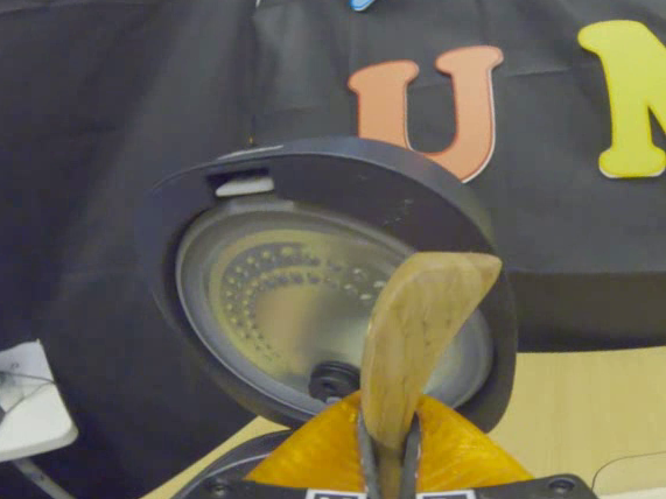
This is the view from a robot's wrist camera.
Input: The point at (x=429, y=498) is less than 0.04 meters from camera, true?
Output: no
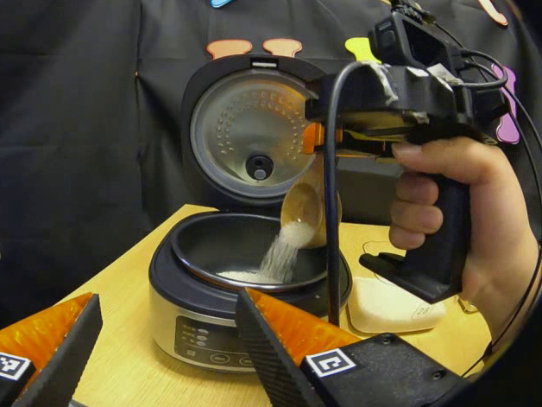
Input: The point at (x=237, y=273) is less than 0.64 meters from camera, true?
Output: yes
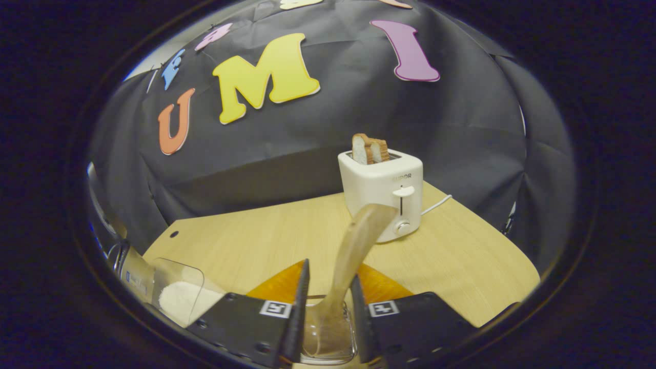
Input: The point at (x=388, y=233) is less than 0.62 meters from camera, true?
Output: yes
